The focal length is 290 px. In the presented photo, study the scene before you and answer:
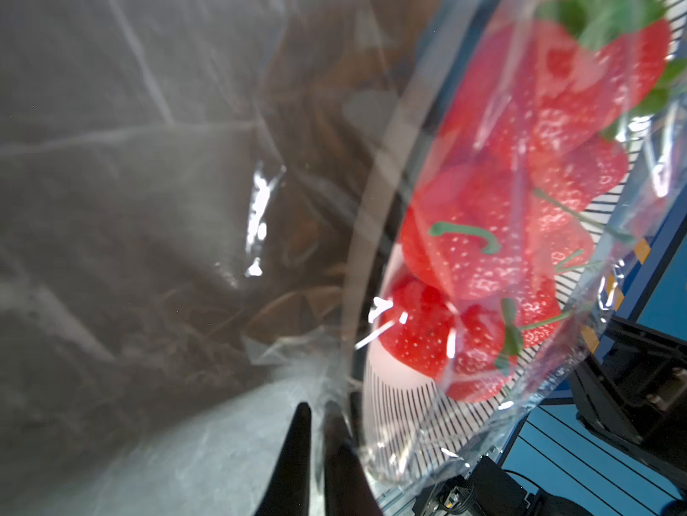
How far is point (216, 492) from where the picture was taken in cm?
10.4

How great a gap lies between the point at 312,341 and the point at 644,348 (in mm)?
225

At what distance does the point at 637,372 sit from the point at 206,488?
256mm

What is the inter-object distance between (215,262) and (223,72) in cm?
4.1

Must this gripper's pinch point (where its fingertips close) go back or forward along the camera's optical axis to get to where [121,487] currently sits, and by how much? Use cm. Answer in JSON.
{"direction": "back", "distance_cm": 1.9}

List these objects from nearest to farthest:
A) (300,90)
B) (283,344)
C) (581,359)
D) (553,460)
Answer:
(300,90) → (283,344) → (581,359) → (553,460)

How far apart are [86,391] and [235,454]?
5.9 cm

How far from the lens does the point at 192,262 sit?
0.223ft

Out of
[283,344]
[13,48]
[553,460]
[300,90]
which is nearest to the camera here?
[13,48]

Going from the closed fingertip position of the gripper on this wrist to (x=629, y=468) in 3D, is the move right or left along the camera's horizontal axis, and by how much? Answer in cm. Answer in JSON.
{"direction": "right", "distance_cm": 47.3}

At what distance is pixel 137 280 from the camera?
6.1cm

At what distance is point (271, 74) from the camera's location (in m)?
0.064

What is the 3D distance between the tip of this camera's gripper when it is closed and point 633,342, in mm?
222

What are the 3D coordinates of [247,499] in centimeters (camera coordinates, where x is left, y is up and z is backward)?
(4.0, -9.3, -11.8)

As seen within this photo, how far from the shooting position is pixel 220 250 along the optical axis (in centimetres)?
7.2

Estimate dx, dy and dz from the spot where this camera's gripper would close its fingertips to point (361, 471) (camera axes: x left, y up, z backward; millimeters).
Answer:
(-12, 4, 28)

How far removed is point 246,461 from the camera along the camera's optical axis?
0.356ft

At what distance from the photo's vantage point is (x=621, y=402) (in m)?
0.193

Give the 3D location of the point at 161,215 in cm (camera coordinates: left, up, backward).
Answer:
(4.0, 0.9, -6.0)

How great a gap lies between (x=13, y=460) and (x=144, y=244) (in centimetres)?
5.2

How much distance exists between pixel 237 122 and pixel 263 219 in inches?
0.92

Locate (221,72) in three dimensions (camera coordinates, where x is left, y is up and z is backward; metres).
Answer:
(0.026, 0.036, -0.058)

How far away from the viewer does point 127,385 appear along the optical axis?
6.8 cm

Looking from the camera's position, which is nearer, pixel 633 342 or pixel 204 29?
pixel 204 29

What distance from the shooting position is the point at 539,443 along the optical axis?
59.4 cm

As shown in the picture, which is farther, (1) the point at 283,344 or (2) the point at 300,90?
(1) the point at 283,344

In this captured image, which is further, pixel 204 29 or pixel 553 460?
pixel 553 460
